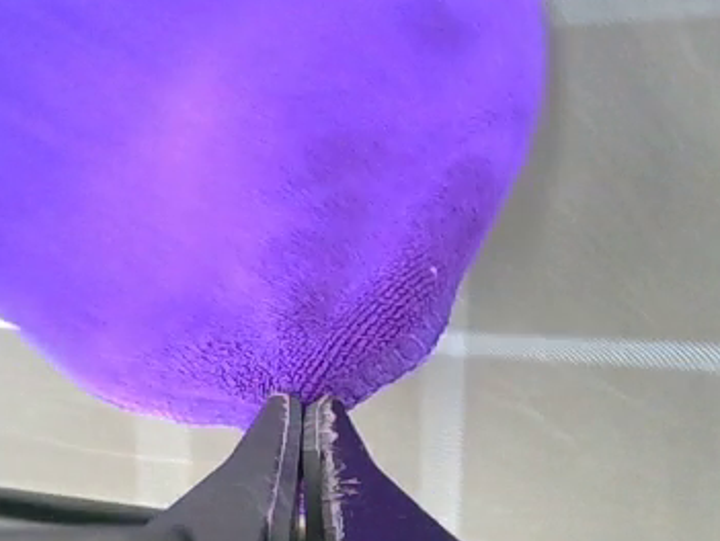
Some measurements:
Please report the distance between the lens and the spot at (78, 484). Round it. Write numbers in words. thirty-two centimetres
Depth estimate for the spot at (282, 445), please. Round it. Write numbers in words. eleven centimetres
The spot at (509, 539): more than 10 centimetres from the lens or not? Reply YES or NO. YES
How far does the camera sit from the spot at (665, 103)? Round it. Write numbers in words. twenty-five centimetres
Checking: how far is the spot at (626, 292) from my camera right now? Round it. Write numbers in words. twenty-five centimetres
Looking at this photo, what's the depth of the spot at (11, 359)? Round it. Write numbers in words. thirty-three centimetres
